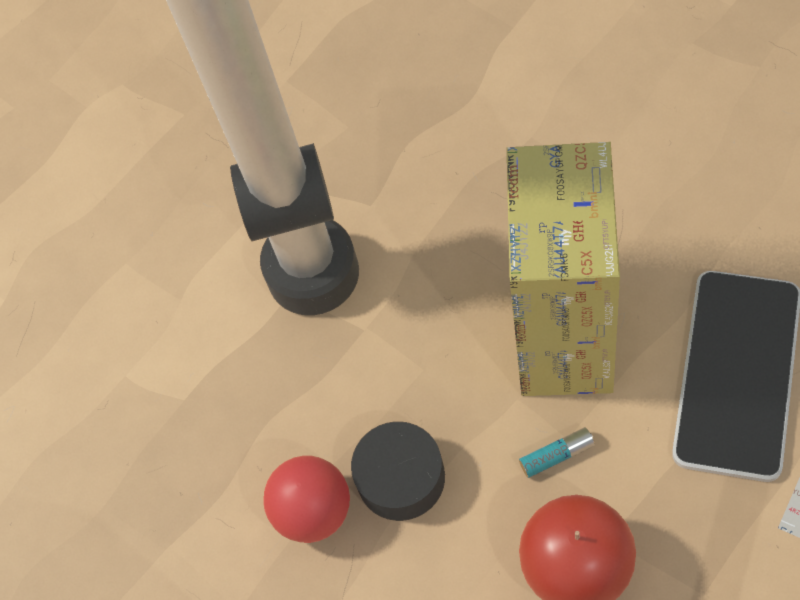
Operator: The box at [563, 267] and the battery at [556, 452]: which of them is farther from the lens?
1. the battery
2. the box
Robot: 1
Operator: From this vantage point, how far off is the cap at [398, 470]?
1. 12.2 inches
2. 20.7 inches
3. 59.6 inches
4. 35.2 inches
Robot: 4
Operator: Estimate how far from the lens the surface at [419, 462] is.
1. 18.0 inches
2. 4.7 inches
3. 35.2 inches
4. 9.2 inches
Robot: 3
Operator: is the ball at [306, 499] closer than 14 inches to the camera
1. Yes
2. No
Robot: 2
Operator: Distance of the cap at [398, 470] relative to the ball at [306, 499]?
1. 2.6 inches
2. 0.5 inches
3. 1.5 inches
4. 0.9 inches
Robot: 1
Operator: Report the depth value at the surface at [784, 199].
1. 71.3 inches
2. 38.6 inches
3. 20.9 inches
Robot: 2
